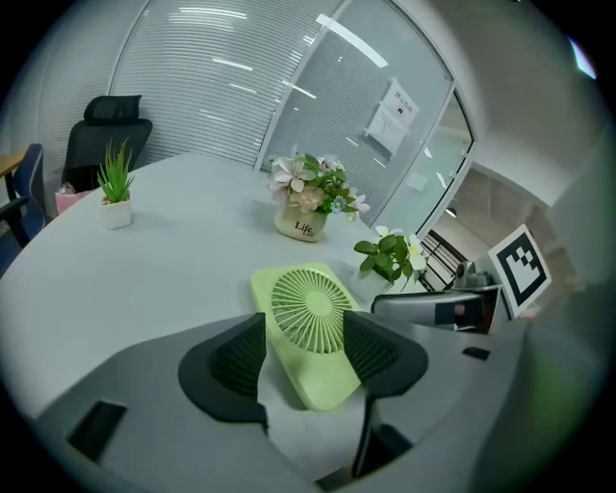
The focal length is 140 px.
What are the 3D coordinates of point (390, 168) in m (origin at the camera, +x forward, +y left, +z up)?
(0.987, -0.663, 0.600)

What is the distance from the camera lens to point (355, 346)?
0.248 ft

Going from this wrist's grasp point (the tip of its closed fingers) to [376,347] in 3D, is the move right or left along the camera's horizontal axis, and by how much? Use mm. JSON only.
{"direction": "right", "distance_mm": 25}

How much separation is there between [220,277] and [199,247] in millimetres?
65

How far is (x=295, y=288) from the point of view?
16.9 centimetres

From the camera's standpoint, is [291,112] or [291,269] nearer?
[291,269]

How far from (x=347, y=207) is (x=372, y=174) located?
3.090 ft

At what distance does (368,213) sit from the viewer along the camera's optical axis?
1.207m

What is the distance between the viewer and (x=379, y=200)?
3.790 ft

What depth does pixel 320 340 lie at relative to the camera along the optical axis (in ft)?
0.425

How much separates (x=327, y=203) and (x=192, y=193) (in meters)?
0.330

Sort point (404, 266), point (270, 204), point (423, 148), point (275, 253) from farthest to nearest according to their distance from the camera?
point (423, 148), point (270, 204), point (275, 253), point (404, 266)

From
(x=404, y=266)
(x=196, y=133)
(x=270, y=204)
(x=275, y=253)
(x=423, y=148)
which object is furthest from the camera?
(x=423, y=148)

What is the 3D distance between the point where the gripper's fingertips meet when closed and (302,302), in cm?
5.0

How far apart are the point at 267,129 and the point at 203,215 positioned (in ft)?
2.242

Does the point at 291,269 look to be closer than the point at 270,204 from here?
Yes

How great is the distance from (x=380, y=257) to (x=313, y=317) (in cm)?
13.2

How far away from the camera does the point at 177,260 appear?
0.158m

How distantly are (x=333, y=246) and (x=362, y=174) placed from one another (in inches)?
33.36

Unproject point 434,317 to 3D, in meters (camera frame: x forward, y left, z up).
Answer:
(0.089, -0.105, -0.060)

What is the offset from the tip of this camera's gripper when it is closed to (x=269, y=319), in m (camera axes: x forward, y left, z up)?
(0.019, 0.044, -0.019)

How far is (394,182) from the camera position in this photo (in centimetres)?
107.4

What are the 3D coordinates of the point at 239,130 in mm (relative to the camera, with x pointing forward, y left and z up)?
(610, 356, 602)

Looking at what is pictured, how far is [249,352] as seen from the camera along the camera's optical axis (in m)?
0.068

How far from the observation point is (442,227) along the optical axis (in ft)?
12.468

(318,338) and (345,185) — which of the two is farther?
(345,185)

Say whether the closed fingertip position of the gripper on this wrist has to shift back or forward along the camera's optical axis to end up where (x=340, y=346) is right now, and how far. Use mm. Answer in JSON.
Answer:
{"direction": "forward", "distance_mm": 21}
